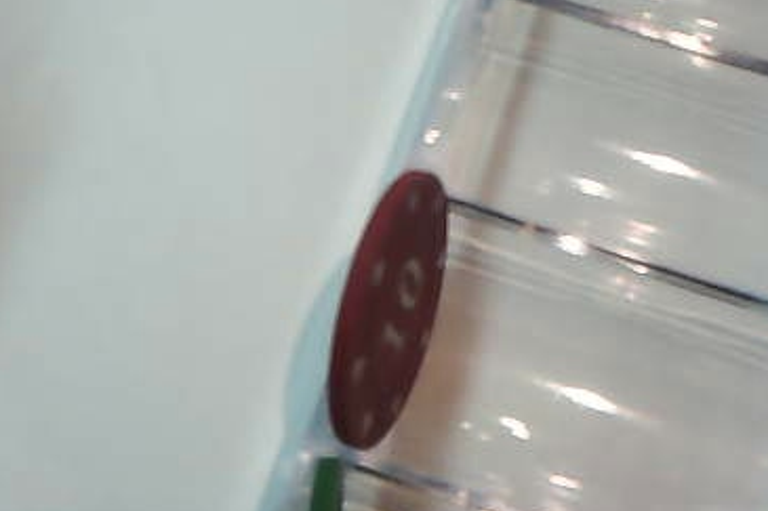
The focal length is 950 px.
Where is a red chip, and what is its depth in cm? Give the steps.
Position in the image: (388, 310)
Edges: (353, 446), (422, 173)
Apparent span = sqrt((422 - 353)^2 + (446 - 173)^2) = 282 px
True span ≈ 3.6 cm
Distance = focal length * true span / apparent span = 950 * 3.6 / 282 = 12.1 cm
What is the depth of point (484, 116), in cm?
16.5
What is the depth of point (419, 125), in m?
0.164
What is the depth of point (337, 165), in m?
0.161
